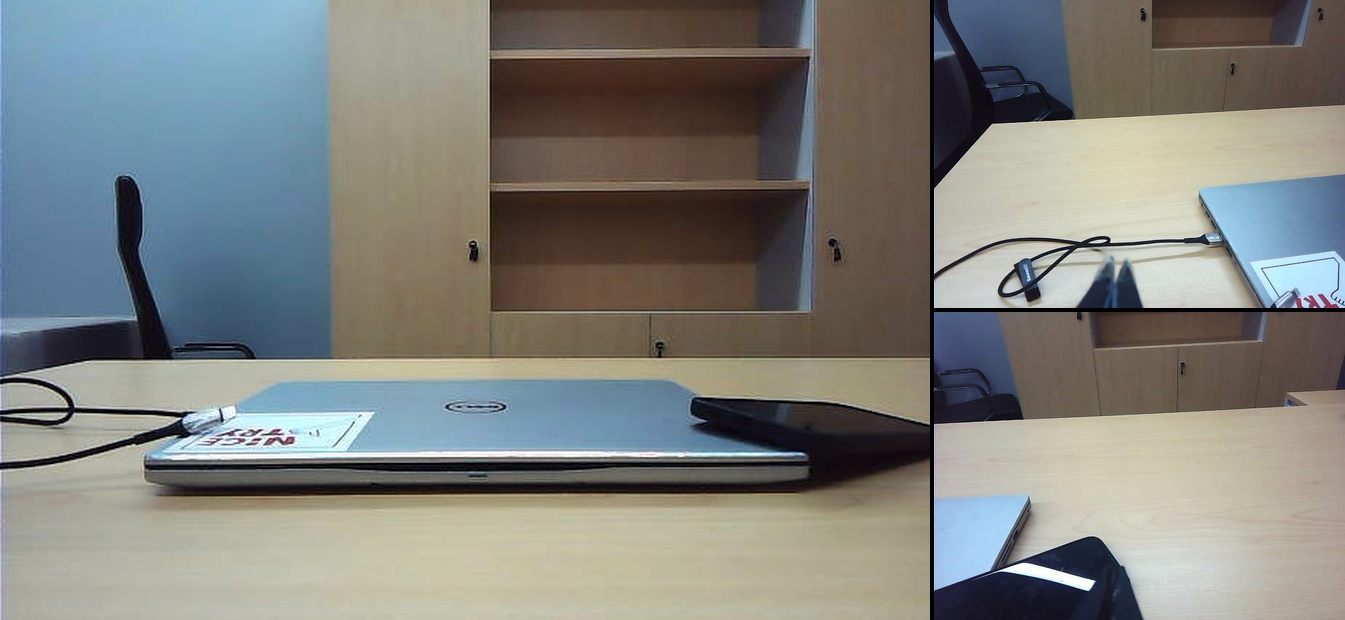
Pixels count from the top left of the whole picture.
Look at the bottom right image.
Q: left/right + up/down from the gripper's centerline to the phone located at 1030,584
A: 9.1 cm left, then 13.9 cm down.
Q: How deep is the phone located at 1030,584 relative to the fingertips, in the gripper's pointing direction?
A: ~9.9 cm.
